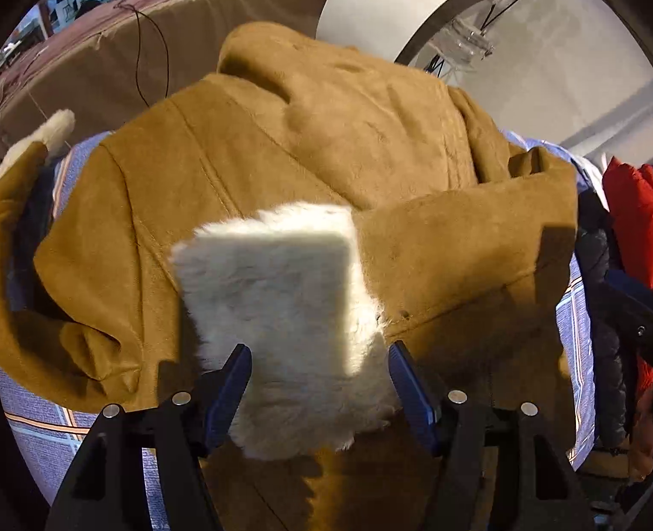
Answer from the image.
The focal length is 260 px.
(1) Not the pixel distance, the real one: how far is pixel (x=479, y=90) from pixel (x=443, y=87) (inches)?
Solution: 34.0 in
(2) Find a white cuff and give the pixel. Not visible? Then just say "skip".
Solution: (x=287, y=315)
